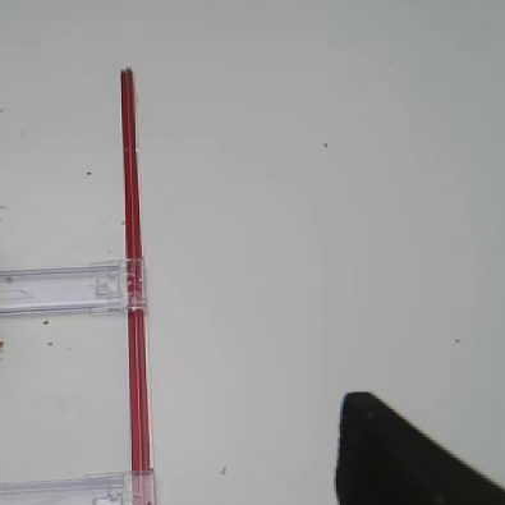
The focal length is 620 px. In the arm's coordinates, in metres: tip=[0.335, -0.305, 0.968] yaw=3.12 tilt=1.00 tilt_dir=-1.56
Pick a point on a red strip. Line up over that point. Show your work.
Red strip: at (139, 400)
Going straight down, the gripper lands: below the image
Offset right in the image ≈ -0.024 m
Offset up in the image ≈ 0.106 m
Image right, in the arm's axes = (cos(yaw), sin(yaw)) = (cos(3.12), sin(3.12)) = (-1.000, 0.022)
Image up, in the arm's axes = (-sin(yaw), cos(yaw)) = (-0.022, -1.000)
Move = offset right · image right + offset up · image up = -0.024 · (-1.000, 0.022) + 0.106 · (-0.022, -1.000) = (0.022, -0.107) m
Goal = tip + move = (0.335, -0.305) + (0.022, -0.107) = (0.357, -0.412) m
Length of the move = √(0.022² + (-0.107)²) = 0.109 m
Lined up before the move (within 0.02 m)? 0.109 ≥ 0.02, so no
